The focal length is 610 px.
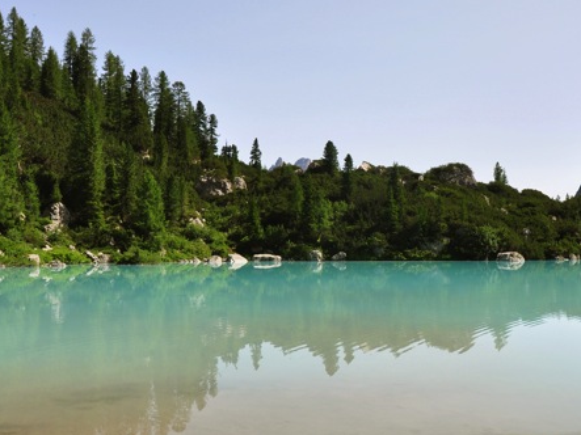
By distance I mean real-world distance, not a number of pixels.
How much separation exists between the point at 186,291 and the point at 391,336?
21.9 metres

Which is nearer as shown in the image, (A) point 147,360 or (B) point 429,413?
(B) point 429,413

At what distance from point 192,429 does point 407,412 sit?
3.62m

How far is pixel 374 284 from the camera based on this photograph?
43.8 m

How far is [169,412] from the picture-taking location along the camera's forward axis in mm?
10694

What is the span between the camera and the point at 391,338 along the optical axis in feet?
60.5

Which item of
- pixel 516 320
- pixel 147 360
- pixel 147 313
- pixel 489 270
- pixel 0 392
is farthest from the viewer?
pixel 489 270

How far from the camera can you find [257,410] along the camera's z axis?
10.6 m

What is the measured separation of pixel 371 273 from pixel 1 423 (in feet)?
172

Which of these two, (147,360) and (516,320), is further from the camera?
(516,320)

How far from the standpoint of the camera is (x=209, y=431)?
944 cm

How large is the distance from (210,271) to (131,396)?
5314 centimetres

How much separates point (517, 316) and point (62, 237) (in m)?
71.6

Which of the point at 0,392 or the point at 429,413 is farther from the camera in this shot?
the point at 0,392

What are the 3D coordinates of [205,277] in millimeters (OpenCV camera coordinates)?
(-7286, 5332, 54870)

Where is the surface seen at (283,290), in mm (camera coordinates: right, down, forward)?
(-300, 4676, 38889)

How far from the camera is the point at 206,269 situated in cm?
7109

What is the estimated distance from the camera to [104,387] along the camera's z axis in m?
12.9

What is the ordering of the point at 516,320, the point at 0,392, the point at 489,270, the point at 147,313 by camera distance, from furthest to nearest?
1. the point at 489,270
2. the point at 147,313
3. the point at 516,320
4. the point at 0,392

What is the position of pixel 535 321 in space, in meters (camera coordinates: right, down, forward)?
(9.33, 3.99, 21.91)

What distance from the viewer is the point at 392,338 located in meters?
18.4

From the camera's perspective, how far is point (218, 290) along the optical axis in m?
40.1

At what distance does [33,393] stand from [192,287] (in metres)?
29.5
